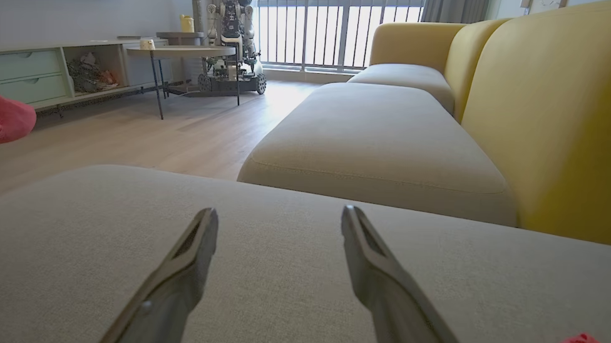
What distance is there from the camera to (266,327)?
0.745 ft

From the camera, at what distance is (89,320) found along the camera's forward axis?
22.1 centimetres

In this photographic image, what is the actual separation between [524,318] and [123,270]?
349 mm

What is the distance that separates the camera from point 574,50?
1.970 feet

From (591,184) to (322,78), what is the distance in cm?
364.6

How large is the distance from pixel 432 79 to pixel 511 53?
3.174 ft

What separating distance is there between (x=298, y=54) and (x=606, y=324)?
420.1cm

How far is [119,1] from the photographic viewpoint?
2.627 metres

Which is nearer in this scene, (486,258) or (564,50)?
(486,258)

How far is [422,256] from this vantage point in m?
0.323

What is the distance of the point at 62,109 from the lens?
2.298 metres

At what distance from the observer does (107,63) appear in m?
2.375

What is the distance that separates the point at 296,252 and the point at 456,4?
12.216ft

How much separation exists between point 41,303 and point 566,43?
35.91 inches

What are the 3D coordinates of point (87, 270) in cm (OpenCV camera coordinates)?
(-20.8, 9.4, 26.9)

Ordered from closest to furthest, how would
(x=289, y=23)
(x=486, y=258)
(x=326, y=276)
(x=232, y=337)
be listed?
(x=232, y=337)
(x=326, y=276)
(x=486, y=258)
(x=289, y=23)

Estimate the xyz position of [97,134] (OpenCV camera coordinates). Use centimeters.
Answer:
(-128.9, -23.2, 180.6)

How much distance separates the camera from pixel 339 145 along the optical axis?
2.334 ft

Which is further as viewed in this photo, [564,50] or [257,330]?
[564,50]

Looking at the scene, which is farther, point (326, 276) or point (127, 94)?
point (127, 94)

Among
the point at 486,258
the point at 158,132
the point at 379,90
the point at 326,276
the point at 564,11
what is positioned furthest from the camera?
the point at 158,132

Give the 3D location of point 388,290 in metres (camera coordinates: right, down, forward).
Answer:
(0.020, 0.029, 0.076)

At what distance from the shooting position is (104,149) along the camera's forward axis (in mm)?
1595
